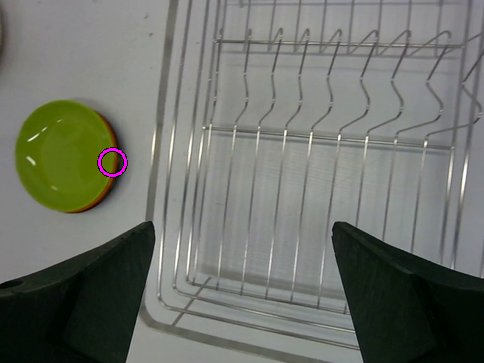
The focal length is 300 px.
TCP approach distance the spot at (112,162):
202 mm.
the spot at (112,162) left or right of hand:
Left.
